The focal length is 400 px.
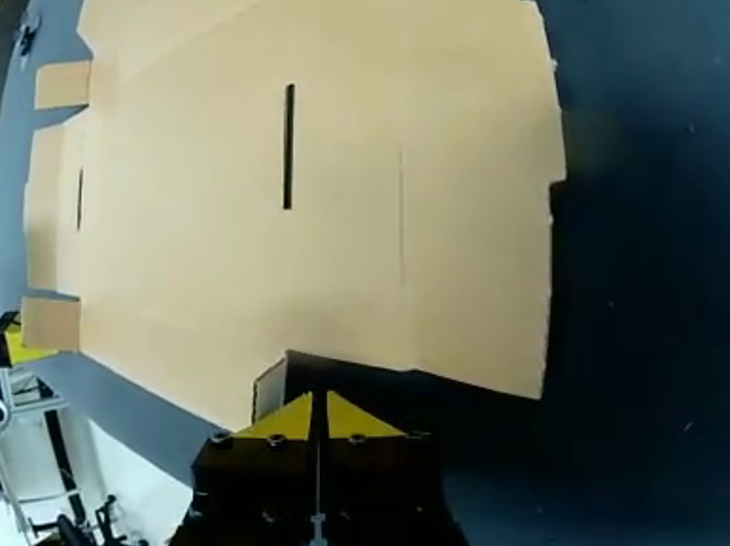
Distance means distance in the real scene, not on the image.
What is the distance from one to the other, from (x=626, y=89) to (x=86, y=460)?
3.330m

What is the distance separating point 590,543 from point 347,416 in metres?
0.089

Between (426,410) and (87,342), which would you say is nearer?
(426,410)

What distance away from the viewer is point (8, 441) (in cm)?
198.7

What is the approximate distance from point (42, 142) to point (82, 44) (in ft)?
0.307

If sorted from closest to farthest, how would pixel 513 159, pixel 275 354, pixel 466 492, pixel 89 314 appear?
pixel 513 159 < pixel 466 492 < pixel 275 354 < pixel 89 314

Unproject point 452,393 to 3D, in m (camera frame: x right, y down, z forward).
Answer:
(0.025, 0.034, 0.107)

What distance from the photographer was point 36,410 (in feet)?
3.117

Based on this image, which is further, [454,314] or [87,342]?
[87,342]

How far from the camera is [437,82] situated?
0.320 ft

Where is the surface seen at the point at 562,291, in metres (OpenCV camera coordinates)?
(0.050, 0.005, 0.091)

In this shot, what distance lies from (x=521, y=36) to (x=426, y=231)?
56mm

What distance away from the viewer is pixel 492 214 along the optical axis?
0.293 feet

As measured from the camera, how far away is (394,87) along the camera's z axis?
0.351ft

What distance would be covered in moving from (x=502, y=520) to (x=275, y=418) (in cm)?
7.7

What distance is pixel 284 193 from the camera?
0.131 m

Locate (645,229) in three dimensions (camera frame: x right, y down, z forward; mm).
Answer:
(69, -10, 79)

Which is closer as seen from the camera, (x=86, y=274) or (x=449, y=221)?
(x=449, y=221)

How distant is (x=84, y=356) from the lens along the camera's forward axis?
23.5cm

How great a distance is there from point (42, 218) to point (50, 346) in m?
0.114

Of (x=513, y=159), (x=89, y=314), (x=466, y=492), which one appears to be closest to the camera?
(x=513, y=159)

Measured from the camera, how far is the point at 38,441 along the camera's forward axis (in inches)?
89.08

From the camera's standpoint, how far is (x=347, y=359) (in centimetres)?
12.2
